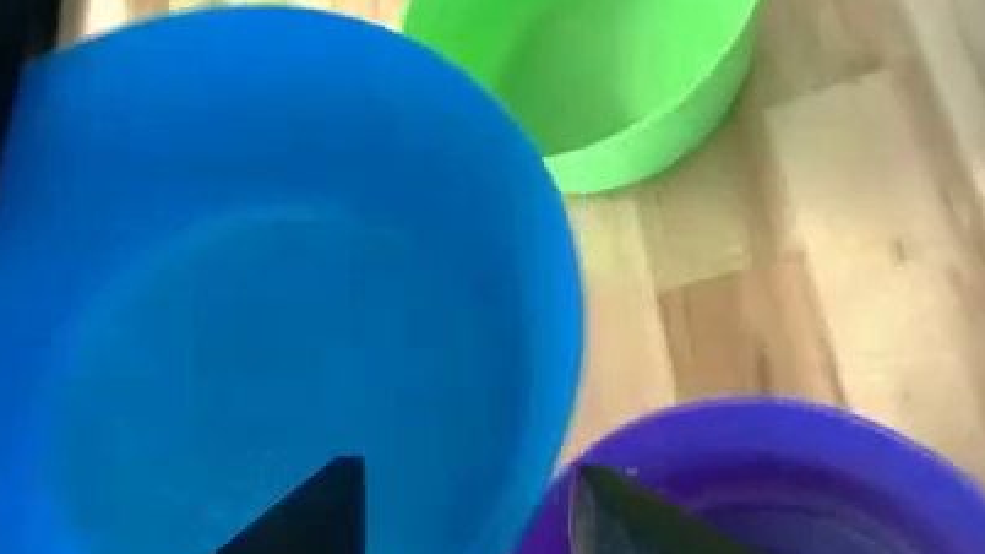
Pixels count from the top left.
Q1. What's the hand-relative offset to the blue bowl located at [260, 288] in m?
A1. left 0.039; up 0.016; forward 0.055

Q2. Which way and how far, horizontally and vertically, to line the fingers up with the green bowl located at [591, 11] in m?
A2. right 0.055; up 0.078

Q3. The purple mini bowl located at [836, 496], left of the hand or right of it?
A3. right

Q4. I'd like the distance from the camera to the purple mini bowl located at [836, 496]. Answer in m.
A4. 0.201

Q5. how far in front of the tool tip is the green bowl located at [591, 11], along the approach
Answer in m.
A5. 0.218

